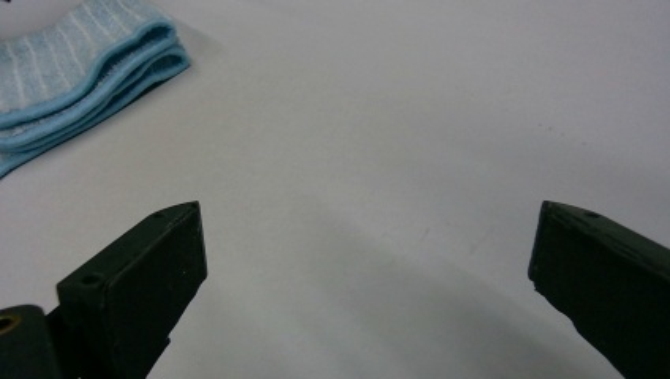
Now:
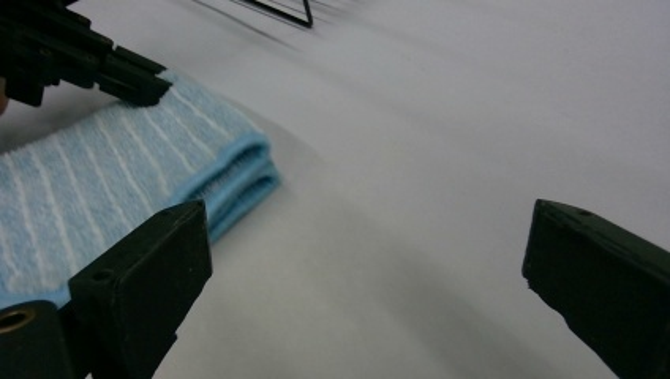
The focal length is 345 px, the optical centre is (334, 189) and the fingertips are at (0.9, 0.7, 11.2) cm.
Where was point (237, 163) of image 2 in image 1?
[149, 40]
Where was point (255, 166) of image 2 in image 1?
[163, 43]
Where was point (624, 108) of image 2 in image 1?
out of view
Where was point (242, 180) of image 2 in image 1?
[152, 52]
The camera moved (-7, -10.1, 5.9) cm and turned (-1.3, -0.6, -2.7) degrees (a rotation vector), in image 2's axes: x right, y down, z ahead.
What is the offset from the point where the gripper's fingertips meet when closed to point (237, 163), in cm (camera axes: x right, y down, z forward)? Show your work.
Same point in image 1: (149, 40)
Lens distortion: small
Corrected for the turn = (149, 40) rotated by (1.3, 0.6, 2.7) degrees = (159, 23)
Disparity in y = 23 − 163 = -140 px
Pixels from centre = 23 − 189 = -166 px
Depth = (focal length × move down − pixels from centre × move ahead) / disparity = (345 × (-10.1) − (-166) × 5.9) / (-140) = (-3484.5 − (-979.4)) / (-140) = -2505.1 / (-140) = 17.9 cm
Right of the camera = (x − centre x) × depth / focal length = (237 − 334) × 17.9 / 345 = -5.0 cm
Down from the camera = (y − centre y) × depth / focal length = (163 − 189) × 17.9 / 345 = -1.3 cm
From the fingertips = (right, down, depth) − fingertips = (-5.0, -1.3, 17.9) − (0.9, 0.7, 11.2) = (-5.9, -2.0, 6.7) cm
If I closed now, would that point be between the fingertips? no
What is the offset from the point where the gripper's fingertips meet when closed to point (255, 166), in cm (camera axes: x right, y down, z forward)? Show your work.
Same point in image 1: (163, 43)
Lens distortion: small
Corrected for the turn = (163, 43) rotated by (1.3, 0.6, 2.7) degrees = (173, 27)
Disparity in y = 27 − 166 = -139 px
Pixels from centre = 27 − 189 = -162 px
Depth = (focal length × move down − pixels from centre × move ahead) / disparity = (345 × (-10.1) − (-162) × 5.9) / (-139) = (-3484.5 − (-955.8)) / (-139) = -2528.7 / (-139) = 18.2 cm
Right of the camera = (x − centre x) × depth / focal length = (255 − 334) × 18.2 / 345 = -4.2 cm
Down from the camera = (y − centre y) × depth / focal length = (166 − 189) × 18.2 / 345 = -1.2 cm
From the fingertips = (right, down, depth) − fingertips = (-4.2, -1.2, 18.2) − (0.9, 0.7, 11.2) = (-5.1, -1.9, 7.0) cm
If I closed now, would that point be between the fingertips? no
